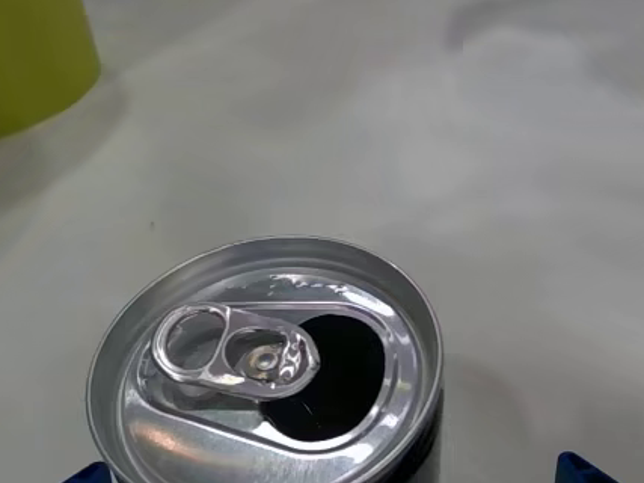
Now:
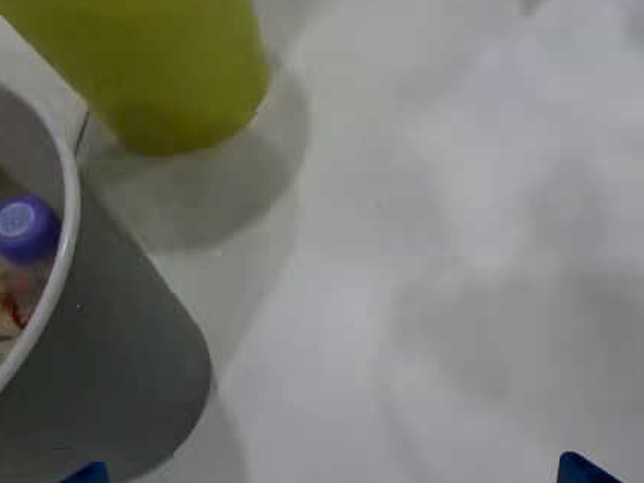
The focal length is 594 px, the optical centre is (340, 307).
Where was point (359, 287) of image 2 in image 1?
[55, 333]
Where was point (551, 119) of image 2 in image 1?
[457, 143]
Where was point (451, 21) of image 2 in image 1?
[349, 50]
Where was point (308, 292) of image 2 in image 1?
out of view
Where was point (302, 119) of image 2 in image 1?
[107, 126]
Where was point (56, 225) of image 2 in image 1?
out of view
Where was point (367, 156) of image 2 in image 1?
[170, 166]
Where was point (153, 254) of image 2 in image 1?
out of view
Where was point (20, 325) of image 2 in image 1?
out of view
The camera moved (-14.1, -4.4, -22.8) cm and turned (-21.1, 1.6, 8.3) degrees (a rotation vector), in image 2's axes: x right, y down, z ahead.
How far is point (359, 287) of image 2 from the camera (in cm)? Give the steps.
Match in image 1: (55, 333)
Lens distortion: small
Without the rotation = (55, 333) rotated by (21.1, -1.6, -8.3) degrees = (13, 153)
Shift in x = 13 − 359 = -346 px
Pixels from centre = 13 − 340 = -327 px
Depth = (focal length × move right − pixels from centre × move ahead) / shift = (594 × (-14.1) − (-327) × (-22.8)) / (-346) = (-8375.4 − 7455.6) / (-346) = -15831 / (-346) = 45.8 cm
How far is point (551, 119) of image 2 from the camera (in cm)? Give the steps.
Match in image 1: (457, 143)
Lens distortion: small
Without the rotation = (457, 143) rotated by (21.1, -1.6, -8.3) degrees = (414, -149)
Shift in y = -149 − 119 = -268 px
Pixels from centre = -149 − 307 = -456 px
Depth = (focal length × move down − pixels from centre × move ahead) / shift = (594 × (-4.4) − (-456) × (-22.8)) / (-268) = (-2613.6 − 10396.8) / (-268) = -13010.4 / (-268) = 48.5 cm
